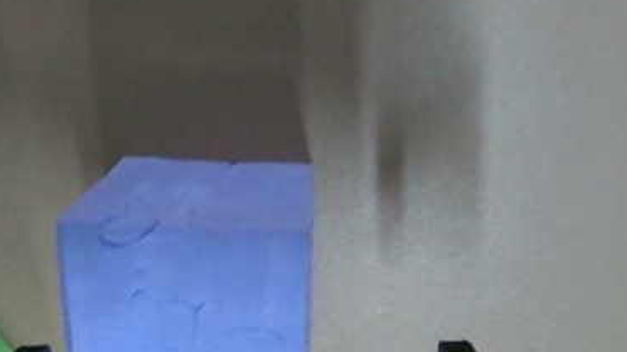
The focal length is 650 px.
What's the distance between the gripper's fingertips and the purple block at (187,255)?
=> Roughly 34 mm.
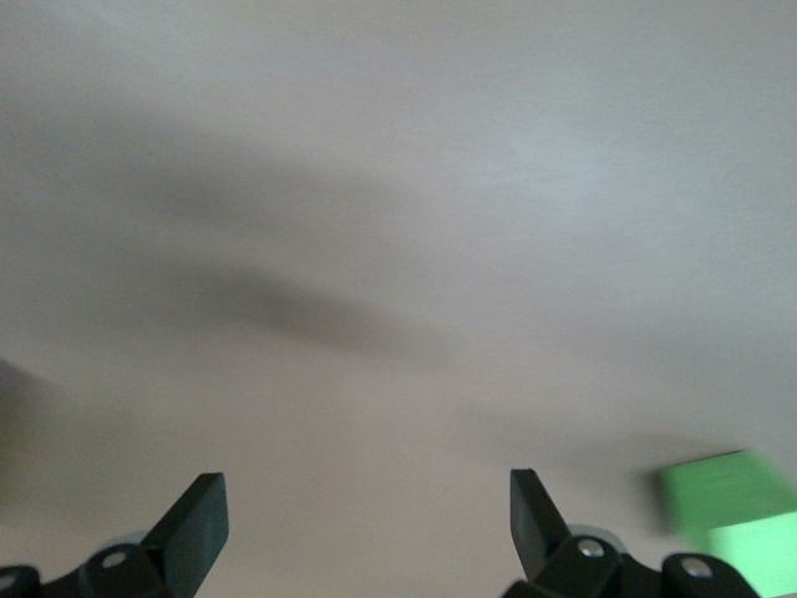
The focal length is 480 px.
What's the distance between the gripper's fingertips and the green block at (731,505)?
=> Roughly 257 mm.
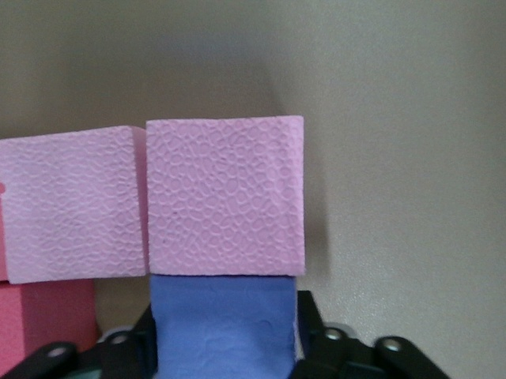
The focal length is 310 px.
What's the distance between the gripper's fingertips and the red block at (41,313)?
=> Roughly 93 mm.
